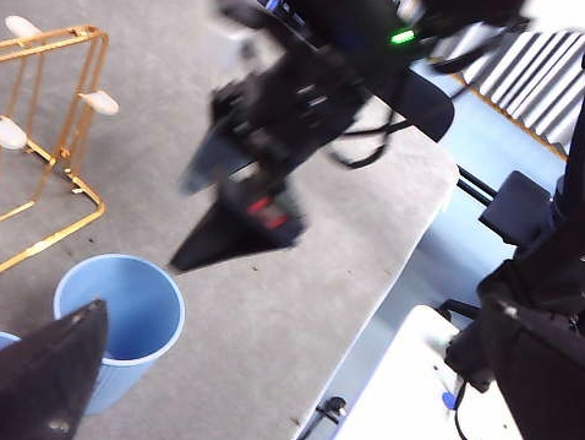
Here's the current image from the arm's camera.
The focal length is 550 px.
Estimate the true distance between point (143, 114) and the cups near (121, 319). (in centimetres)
32 centimetres.
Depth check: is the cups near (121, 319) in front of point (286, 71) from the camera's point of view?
No.
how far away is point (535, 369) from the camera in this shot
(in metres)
0.11 metres.
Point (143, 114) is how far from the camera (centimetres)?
67 centimetres.
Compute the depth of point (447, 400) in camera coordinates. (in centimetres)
58 centimetres.
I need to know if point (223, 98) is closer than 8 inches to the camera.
No.
